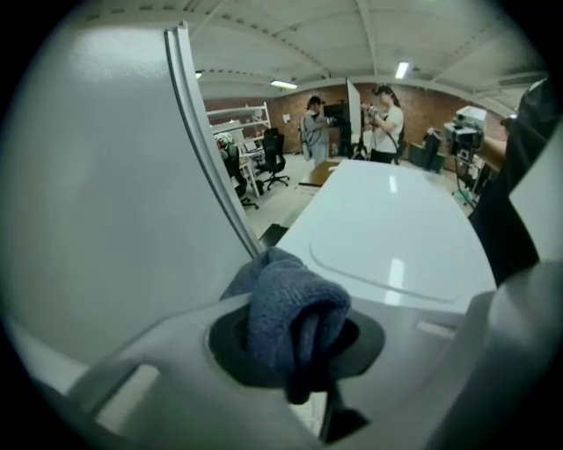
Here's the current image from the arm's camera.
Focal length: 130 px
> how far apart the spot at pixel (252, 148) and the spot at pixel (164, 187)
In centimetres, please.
About 310.9 cm
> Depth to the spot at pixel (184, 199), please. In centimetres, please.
About 23.4 cm
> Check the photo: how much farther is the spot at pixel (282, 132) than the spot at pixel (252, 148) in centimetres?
About 199.2 cm
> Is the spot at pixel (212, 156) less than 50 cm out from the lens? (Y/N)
Y
